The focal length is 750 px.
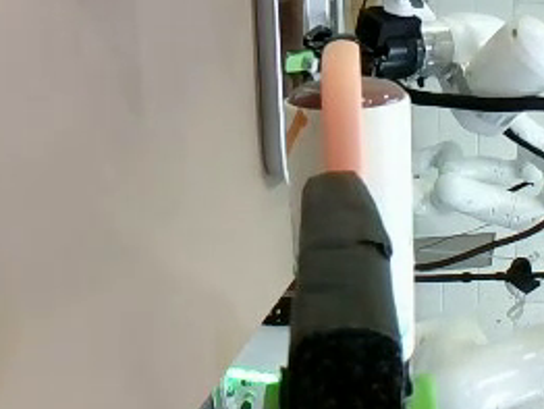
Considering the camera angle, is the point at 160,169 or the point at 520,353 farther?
the point at 520,353

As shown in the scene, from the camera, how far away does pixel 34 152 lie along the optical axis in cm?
37.1

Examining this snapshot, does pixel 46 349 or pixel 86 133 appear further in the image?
pixel 86 133

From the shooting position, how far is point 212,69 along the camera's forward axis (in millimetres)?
654

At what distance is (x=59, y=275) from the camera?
39.3cm

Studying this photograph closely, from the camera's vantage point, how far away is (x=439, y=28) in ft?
2.889

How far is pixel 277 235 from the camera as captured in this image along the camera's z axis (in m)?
0.884

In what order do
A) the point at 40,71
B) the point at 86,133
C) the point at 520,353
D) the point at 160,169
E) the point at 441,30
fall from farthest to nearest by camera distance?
1. the point at 520,353
2. the point at 441,30
3. the point at 160,169
4. the point at 86,133
5. the point at 40,71

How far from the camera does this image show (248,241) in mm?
753

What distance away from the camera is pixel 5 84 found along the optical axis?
34.4 cm

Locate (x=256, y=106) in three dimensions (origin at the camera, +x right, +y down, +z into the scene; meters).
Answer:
(-0.017, -0.104, 0.795)

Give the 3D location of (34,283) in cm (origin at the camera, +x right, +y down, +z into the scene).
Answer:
(-12.2, 3.9, 36.8)

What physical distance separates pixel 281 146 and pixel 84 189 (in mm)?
434

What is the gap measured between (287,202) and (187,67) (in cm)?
37.6

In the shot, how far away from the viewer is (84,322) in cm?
42.0

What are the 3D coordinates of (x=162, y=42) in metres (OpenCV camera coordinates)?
(-0.081, -0.119, 0.540)

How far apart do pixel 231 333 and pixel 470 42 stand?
1.525ft

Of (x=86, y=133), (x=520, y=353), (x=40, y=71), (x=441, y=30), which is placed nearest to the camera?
(x=40, y=71)

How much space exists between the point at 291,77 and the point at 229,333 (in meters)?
0.360

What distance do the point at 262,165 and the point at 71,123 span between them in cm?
42.2

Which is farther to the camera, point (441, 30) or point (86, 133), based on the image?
point (441, 30)

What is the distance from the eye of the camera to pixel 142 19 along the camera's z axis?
0.499 metres

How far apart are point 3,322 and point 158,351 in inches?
7.83
